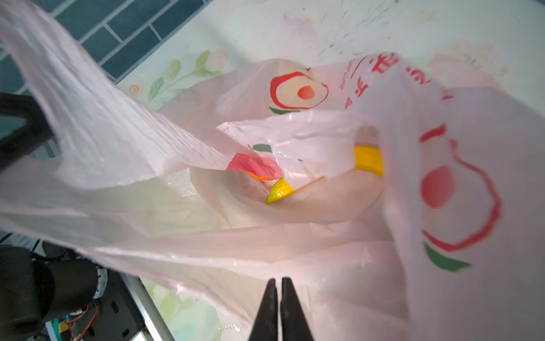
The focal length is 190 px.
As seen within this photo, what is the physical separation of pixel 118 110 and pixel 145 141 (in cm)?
1.7

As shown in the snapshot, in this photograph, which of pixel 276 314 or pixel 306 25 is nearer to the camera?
pixel 276 314

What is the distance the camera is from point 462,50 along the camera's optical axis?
11.70 inches

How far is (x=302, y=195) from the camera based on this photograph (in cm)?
25.3

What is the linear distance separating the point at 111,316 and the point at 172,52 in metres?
0.412

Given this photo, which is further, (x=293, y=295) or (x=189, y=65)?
(x=189, y=65)

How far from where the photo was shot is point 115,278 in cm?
26.7

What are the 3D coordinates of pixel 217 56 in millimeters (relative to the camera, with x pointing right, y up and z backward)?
(-110, 209, -351)

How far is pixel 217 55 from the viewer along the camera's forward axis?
351 mm

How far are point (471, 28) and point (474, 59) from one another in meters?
0.056

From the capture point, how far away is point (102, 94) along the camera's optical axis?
90mm

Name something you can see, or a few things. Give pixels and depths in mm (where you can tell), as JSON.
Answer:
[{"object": "yellow fruit", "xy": [278, 192], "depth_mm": 243}, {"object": "banana", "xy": [368, 160]}, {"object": "bag", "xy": [118, 141], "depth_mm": 101}]

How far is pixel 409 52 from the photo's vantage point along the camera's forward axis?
306 millimetres

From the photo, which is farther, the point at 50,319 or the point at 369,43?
the point at 369,43

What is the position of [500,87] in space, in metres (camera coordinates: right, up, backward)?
(0.323, 0.124, -0.277)

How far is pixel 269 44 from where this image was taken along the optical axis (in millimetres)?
343

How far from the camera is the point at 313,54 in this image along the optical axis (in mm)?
327

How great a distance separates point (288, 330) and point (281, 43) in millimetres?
387
